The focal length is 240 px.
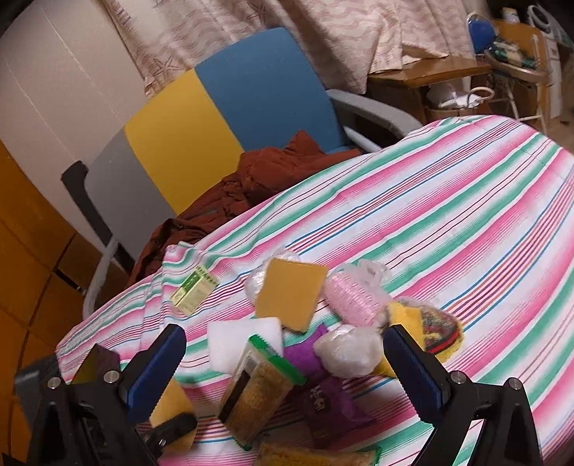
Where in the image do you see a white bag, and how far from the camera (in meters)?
[347, 352], 0.129 meters

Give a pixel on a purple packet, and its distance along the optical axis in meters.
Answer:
[324, 402], 0.140 meters

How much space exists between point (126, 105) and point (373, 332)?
1.27 meters

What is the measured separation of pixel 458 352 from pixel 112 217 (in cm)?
124.1

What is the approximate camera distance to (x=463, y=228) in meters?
0.21

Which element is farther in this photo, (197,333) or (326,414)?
(197,333)

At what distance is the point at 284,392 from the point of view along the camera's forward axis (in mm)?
140

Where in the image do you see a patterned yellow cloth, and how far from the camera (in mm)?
[436, 329], 127 mm

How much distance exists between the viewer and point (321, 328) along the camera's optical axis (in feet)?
0.65

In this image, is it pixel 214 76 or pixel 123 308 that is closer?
pixel 123 308

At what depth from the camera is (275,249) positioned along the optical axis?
319 mm

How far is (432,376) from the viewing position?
2.40 inches

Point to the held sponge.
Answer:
(171, 406)

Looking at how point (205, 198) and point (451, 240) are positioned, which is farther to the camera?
point (205, 198)

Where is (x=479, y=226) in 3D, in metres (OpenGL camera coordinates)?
(0.216, 0.013, -0.202)

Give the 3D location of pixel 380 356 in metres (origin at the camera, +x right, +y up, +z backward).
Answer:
(0.061, -0.078, -0.129)

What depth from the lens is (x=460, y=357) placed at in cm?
13.5

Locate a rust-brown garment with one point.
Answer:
(247, 179)

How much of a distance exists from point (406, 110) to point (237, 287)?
784 mm

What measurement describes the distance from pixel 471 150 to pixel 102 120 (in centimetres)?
140.2

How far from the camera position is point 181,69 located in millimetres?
782

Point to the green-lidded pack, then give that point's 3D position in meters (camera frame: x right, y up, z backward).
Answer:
(254, 391), at (-0.024, -0.119, -0.150)

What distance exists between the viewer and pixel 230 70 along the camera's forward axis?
27.32 inches
